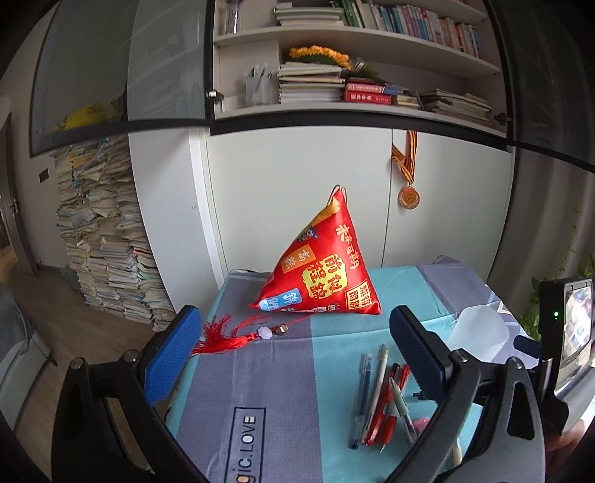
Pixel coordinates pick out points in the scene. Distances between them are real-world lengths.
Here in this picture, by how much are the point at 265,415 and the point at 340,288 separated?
20.2 cm

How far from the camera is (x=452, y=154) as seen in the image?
1.765 feet

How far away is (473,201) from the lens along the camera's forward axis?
0.595 m

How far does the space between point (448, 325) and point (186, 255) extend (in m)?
0.711

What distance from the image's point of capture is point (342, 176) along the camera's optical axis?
1.953 feet

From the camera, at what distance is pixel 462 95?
54.2cm

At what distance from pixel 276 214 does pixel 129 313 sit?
1.041 meters

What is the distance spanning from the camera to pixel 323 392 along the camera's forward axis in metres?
0.240

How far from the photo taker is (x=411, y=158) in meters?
0.549

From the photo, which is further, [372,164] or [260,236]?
[260,236]

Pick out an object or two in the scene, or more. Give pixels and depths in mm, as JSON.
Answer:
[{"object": "red pyramid-shaped cushion", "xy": [324, 267], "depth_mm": 312}, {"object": "red tassel", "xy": [233, 338], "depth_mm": 316}, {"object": "cup", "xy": [478, 334], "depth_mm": 196}]

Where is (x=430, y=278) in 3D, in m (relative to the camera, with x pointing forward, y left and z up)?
(0.428, -0.281, -0.077)

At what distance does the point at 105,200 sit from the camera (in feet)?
2.261

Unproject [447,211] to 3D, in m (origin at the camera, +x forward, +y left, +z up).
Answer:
(0.619, -0.480, 0.100)

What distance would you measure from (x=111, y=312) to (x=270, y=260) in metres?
1.162

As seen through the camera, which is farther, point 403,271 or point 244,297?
point 403,271

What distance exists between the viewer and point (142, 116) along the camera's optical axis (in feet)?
0.986

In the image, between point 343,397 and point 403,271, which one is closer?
point 343,397
